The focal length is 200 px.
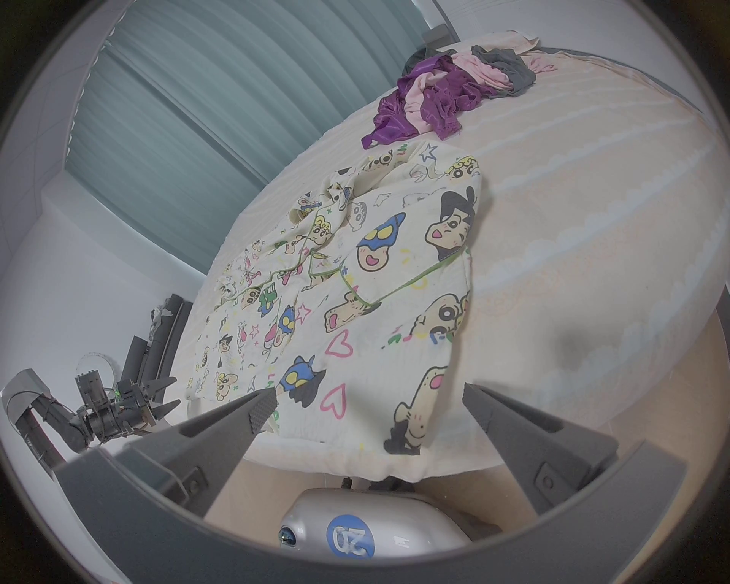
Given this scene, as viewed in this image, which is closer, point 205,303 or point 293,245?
point 293,245

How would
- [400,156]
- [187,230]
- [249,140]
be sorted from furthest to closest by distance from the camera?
[187,230] → [249,140] → [400,156]

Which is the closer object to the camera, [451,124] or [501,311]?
[501,311]

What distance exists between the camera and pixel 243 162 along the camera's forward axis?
1.251 m

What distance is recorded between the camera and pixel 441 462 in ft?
0.277

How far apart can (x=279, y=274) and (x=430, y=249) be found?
231 millimetres

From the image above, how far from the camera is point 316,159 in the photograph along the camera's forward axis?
2.076ft

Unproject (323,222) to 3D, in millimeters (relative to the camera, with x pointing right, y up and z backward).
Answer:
(-59, 101, -271)

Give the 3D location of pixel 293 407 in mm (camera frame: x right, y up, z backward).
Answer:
(-57, -94, -141)

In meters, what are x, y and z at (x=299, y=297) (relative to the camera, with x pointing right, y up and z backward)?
(-0.075, -0.007, -0.224)

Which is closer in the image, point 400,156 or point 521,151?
point 521,151

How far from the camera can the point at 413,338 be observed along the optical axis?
11.8cm

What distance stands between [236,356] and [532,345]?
1.121 feet

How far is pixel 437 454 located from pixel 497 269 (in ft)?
0.396

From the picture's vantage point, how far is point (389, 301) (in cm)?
14.7

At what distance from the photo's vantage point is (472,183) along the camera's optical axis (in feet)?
0.447

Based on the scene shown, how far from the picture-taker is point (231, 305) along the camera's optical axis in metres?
0.360

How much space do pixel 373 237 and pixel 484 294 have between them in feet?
0.313

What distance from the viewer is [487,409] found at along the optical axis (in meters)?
0.065

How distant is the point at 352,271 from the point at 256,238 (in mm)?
503

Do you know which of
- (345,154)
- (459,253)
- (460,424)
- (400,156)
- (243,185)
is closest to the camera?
(460,424)

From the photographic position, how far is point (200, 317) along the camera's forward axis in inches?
23.01

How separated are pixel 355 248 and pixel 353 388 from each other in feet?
0.363
